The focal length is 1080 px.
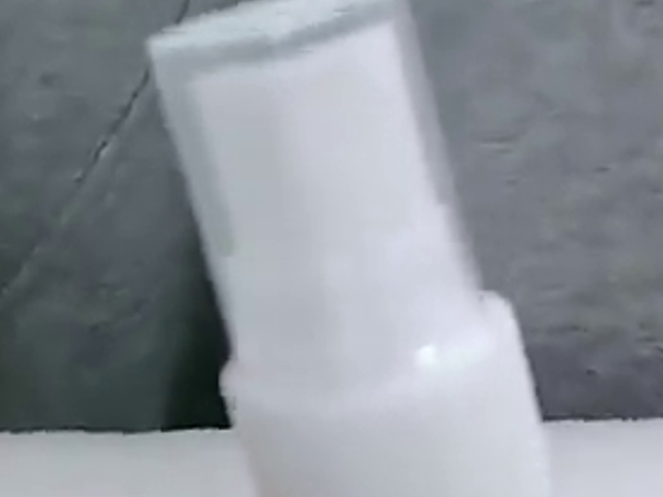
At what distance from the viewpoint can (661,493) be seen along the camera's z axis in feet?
0.90

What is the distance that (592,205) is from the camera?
327 millimetres

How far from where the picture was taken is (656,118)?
12.70 inches

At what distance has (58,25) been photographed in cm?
30.5

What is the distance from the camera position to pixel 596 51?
0.32m

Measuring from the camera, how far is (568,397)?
34.1cm

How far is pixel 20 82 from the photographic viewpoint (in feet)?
1.02
